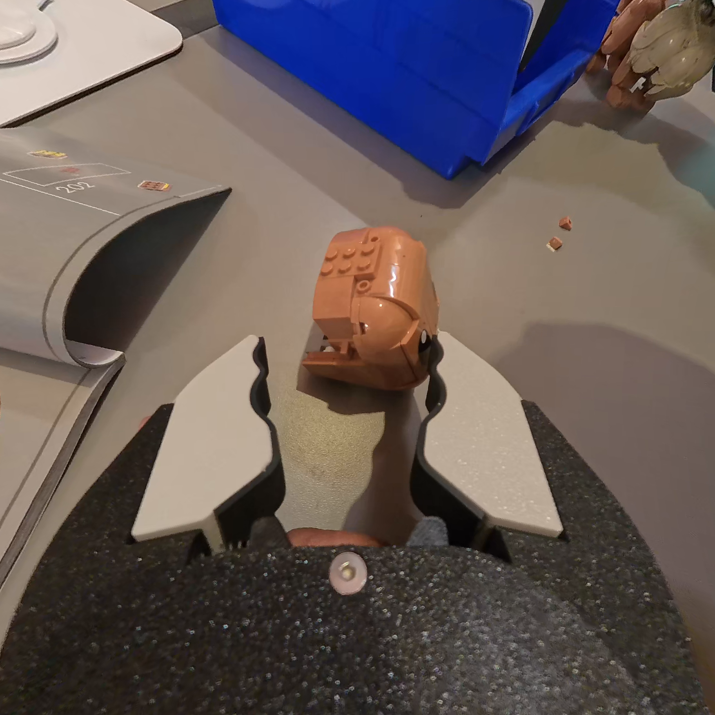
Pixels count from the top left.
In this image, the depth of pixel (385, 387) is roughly 5.8 in.
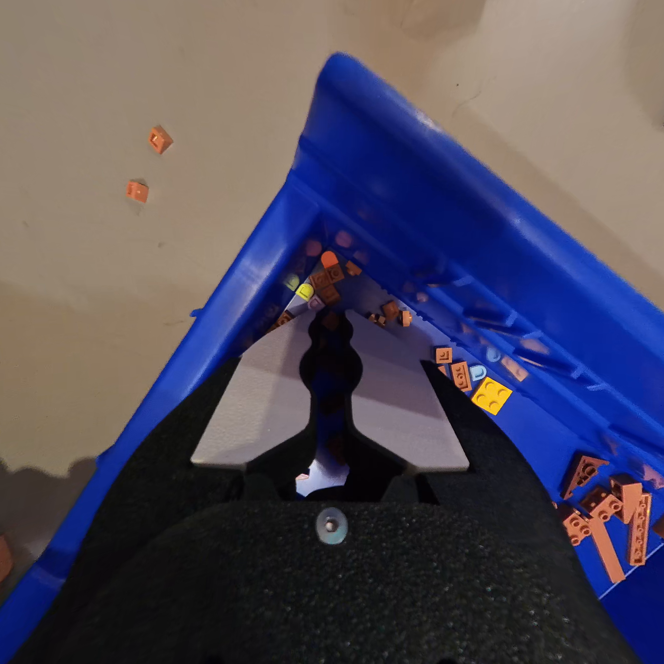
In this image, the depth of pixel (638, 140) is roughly 5.2 in.
